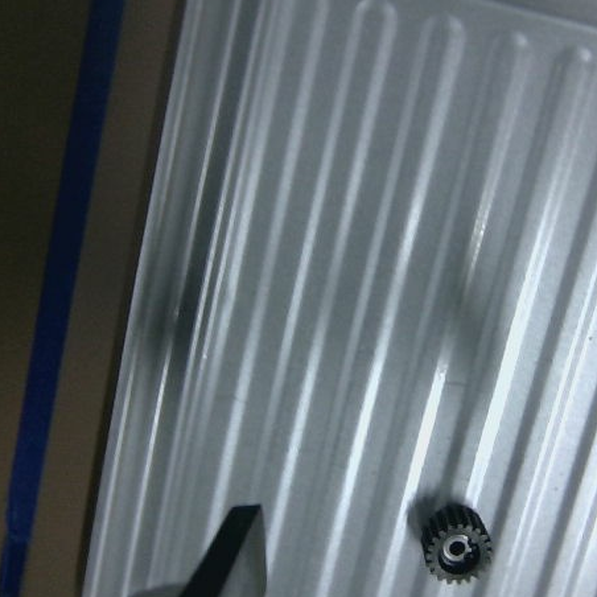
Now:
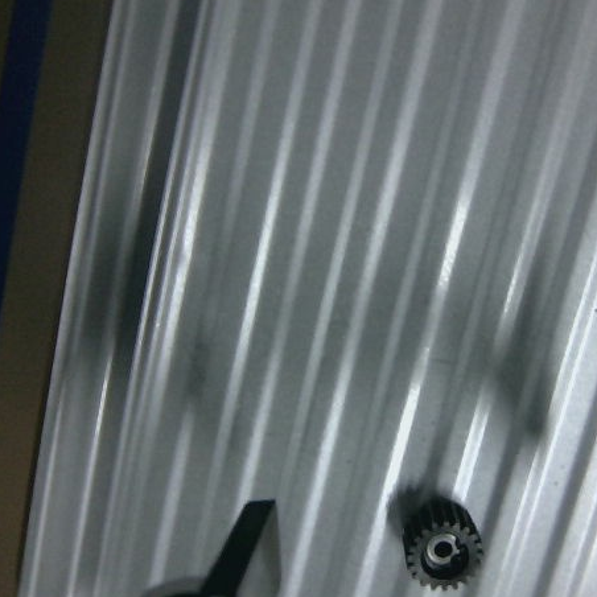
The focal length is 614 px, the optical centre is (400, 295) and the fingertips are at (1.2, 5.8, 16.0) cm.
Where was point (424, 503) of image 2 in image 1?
[440, 508]
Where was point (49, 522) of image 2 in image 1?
[108, 530]
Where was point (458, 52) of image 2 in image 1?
[469, 119]
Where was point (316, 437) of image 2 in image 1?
[344, 452]
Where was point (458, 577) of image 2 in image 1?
[471, 572]
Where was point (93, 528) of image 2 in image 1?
[145, 536]
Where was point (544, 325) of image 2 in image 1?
[545, 352]
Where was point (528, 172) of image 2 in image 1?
[530, 220]
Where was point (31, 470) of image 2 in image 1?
[92, 483]
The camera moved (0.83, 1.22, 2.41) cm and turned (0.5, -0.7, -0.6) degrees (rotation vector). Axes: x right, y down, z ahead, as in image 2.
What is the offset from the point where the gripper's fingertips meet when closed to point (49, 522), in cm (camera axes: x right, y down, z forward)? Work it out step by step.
Match in image 1: (108, 530)
Lens distortion: small
With the camera's turn undone = (108, 530) rotated by (-0.5, 0.7, 0.6) degrees = (114, 532)
Shift in x = 114 - 49 = 65 px
Pixels from centre = 114 - 400 = -286 px
Depth = (focal length · move right - pixels from centre · move ahead) / shift = (614 · 0.83 - (-286) · 2.41) / 65 = (509.62 - (-689.26)) / 65 = 1198.88 / 65 = 18.4 cm
Right of the camera = (x - centre x) · depth / focal length = (49 - 400) · 18.4 / 614 = -10.5 cm
Down from the camera = (y - centre y) · depth / focal length = (522 - 295) · 18.4 / 614 = 6.8 cm
Offset = (right, down, depth) - fingertips = (-10.5, 6.8, 18.4) - (1.2, 5.8, 16.0) = (-11.7, 1.0, 2.4) cm
Between the fingers? no
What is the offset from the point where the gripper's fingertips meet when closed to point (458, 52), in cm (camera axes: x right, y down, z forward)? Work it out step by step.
Match in image 1: (469, 119)
Lens distortion: small
With the camera's turn undone = (469, 119) rotated by (-0.5, 0.7, 0.6) degrees = (478, 125)
Shift in y = 125 - 52 = 73 px
Pixels from centre = 125 - 295 = -170 px
Depth = (focal length · move down - pixels from centre · move ahead) / shift = (614 · 1.22 - (-170) · 2.41) / 73 = (749.08 - (-409.7)) / 73 = 1158.78 / 73 = 15.9 cm
Right of the camera = (x - centre x) · depth / focal length = (458 - 400) · 15.9 / 614 = 1.5 cm
Down from the camera = (y - centre y) · depth / focal length = (52 - 295) · 15.9 / 614 = -6.3 cm
Offset = (right, down, depth) - fingertips = (1.5, -6.3, 15.9) - (1.2, 5.8, 16.0) = (0.3, -12.1, -0.1) cm
Between the fingers? no
